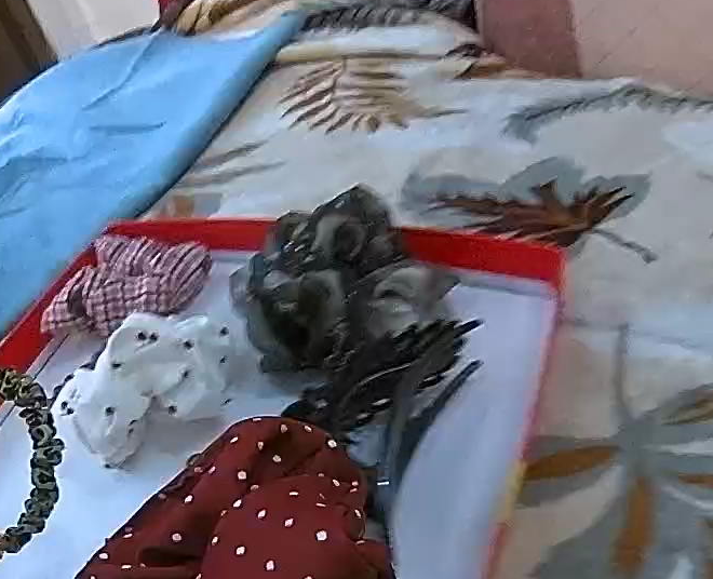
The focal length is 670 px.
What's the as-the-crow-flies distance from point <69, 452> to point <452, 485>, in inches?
roughly 6.8 inches

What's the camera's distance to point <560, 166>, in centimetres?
roughly 41.0 centimetres

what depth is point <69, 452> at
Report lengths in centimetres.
roughly 27.7 centimetres

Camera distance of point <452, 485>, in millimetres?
roughly 234 millimetres

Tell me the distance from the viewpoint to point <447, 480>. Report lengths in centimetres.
roughly 23.6 centimetres

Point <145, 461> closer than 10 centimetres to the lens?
no

